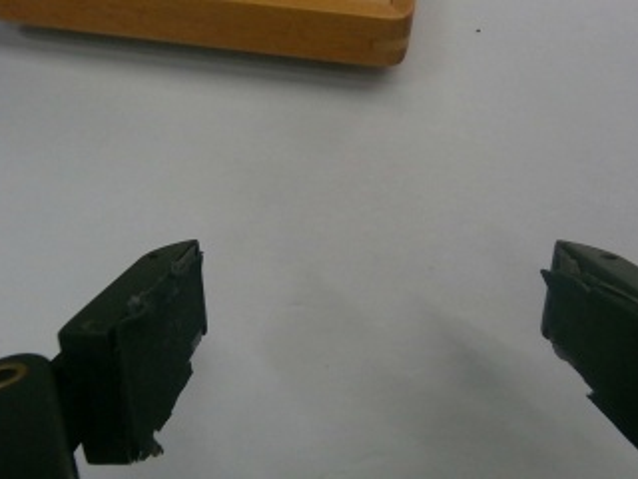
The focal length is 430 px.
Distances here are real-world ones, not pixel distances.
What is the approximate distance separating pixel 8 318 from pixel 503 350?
143 mm

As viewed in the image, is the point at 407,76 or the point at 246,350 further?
the point at 407,76

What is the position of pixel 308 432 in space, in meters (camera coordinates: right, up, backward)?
(-0.003, -0.050, -0.113)

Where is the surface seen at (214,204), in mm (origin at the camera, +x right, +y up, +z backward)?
(-34, 12, -145)

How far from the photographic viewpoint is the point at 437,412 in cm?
11.5

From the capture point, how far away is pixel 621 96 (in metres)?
0.167

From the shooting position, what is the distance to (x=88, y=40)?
18.6 cm

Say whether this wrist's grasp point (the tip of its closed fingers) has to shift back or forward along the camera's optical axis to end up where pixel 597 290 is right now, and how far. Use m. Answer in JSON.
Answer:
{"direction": "back", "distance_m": 0.040}

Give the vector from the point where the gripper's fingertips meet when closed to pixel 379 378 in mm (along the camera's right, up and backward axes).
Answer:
(3, -32, -7)

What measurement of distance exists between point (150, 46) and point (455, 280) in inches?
6.06

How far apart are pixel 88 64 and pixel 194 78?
4.6 cm

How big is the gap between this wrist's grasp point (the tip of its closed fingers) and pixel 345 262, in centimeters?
2.3

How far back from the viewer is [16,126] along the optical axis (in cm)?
16.4

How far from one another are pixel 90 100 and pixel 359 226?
116 millimetres

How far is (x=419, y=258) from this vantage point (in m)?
0.135

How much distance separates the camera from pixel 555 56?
6.95 inches

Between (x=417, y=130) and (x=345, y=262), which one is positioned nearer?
(x=345, y=262)

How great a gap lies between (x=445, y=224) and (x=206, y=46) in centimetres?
11.8

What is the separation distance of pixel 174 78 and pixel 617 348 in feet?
0.553

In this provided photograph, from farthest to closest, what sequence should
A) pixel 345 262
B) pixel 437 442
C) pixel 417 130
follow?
pixel 417 130, pixel 345 262, pixel 437 442

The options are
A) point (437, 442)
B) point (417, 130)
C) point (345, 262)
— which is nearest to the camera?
point (437, 442)

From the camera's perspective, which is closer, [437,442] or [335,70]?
[437,442]

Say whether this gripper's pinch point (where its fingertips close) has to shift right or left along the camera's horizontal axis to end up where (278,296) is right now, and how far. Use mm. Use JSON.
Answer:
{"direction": "left", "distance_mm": 25}

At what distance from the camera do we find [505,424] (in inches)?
4.45

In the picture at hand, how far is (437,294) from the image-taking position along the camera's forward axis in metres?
0.130

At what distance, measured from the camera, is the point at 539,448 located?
110 millimetres

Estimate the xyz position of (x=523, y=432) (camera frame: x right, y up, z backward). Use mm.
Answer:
(54, -51, -112)
